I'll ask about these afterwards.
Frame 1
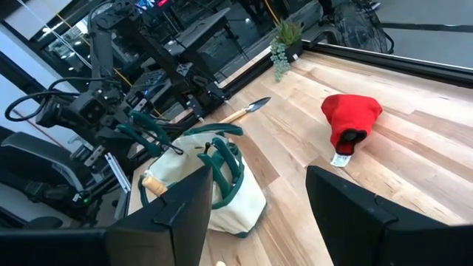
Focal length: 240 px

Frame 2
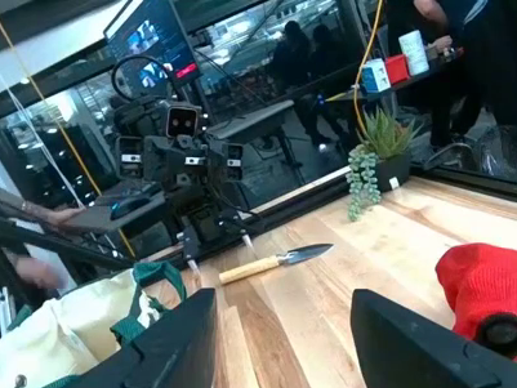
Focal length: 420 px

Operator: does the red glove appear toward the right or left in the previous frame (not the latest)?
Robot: right
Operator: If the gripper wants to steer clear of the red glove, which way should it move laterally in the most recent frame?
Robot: left
